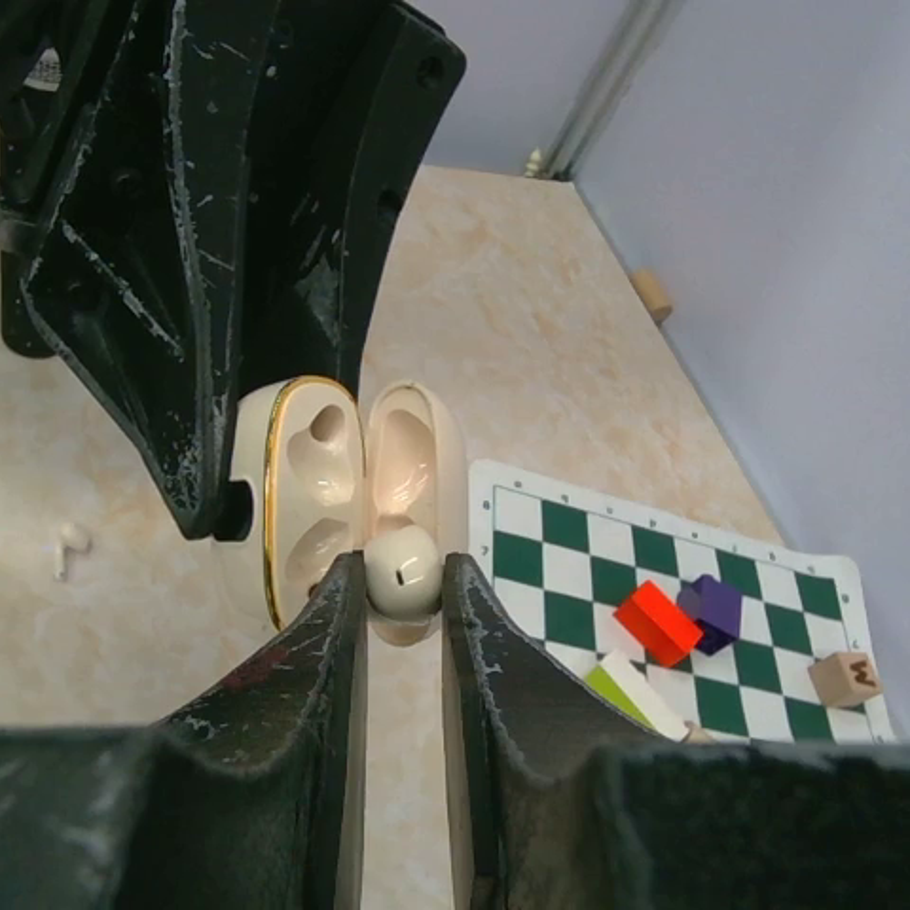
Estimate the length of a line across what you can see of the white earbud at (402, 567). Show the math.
Physical span ~ 1.6 cm
Edges: (402, 527), (402, 620)
Span in pixels = 620 - 527 = 93 px
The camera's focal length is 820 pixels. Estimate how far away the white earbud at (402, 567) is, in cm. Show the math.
Depth = focal length * physical span / span in pixels = 820 * 1.6 / 93 = 14.1 cm
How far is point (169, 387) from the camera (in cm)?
17.6
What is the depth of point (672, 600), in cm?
58.0
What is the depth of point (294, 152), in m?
0.20
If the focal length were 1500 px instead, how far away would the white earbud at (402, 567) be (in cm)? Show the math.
Depth = focal length * physical span / span in pixels = 1500 * 1.6 / 93 = 25.8 cm
